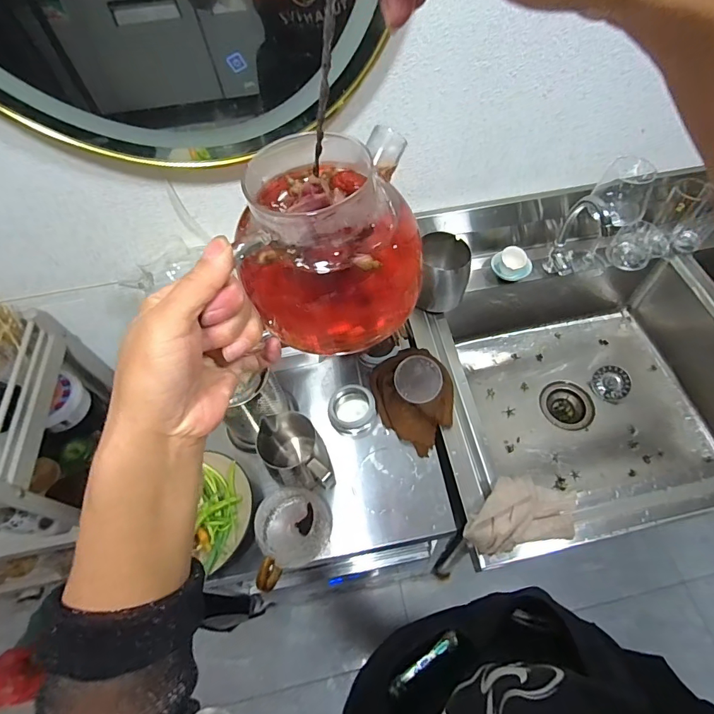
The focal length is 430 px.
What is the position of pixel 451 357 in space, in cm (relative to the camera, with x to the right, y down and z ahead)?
(17.3, -0.1, 75.8)

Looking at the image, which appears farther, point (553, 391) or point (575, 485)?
point (553, 391)

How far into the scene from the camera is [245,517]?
0.612 metres

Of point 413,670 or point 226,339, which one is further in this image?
point 413,670

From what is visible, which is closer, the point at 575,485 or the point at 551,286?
the point at 575,485

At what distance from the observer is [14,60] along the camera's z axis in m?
1.830

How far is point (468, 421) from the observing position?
69.6cm

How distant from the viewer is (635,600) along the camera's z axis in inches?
46.30

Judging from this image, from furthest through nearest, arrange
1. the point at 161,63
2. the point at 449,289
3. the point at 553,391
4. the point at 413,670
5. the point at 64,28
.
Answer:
1. the point at 161,63
2. the point at 64,28
3. the point at 553,391
4. the point at 449,289
5. the point at 413,670

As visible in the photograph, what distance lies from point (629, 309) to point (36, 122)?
1.165 m

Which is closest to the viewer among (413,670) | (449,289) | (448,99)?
(413,670)

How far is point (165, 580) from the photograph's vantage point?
0.253 metres

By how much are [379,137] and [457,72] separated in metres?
0.399

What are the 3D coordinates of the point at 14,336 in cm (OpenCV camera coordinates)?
(-58.9, -4.0, 78.7)

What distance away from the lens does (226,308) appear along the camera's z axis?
9.56 inches

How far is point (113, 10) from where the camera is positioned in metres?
1.906

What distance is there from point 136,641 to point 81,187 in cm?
64.6

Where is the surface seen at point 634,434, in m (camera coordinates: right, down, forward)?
(0.573, 0.156, 0.848)

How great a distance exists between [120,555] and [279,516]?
43.5 centimetres

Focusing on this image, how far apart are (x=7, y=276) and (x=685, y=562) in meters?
1.702

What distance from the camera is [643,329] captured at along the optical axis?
0.969m

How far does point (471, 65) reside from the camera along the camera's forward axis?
1.895 feet

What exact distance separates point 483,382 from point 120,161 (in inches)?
30.30
